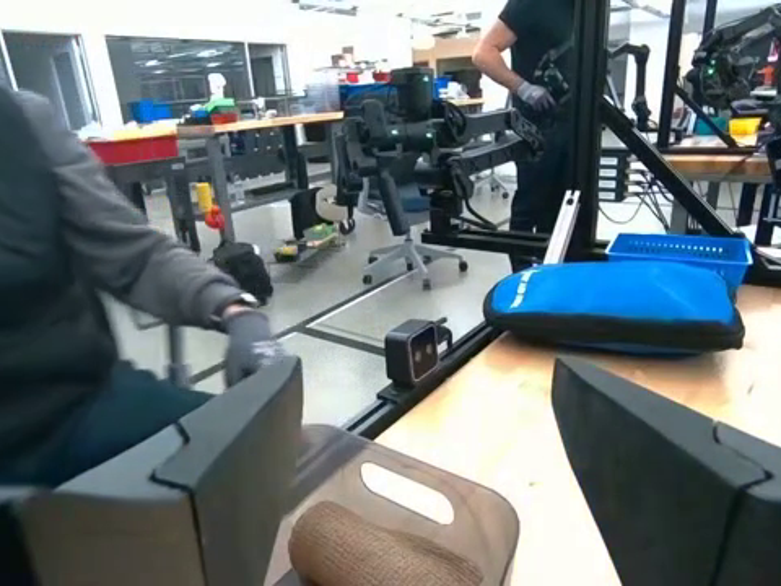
Along the line the hand is pointing, how far ahead of the fingertips does the brown textured roll lie?
99 mm

What side-to-side motion aligns the claw with the brown textured roll?
left: 29 mm

wrist camera vertical offset from the tool axis to the brown textured roll
down: 154 mm

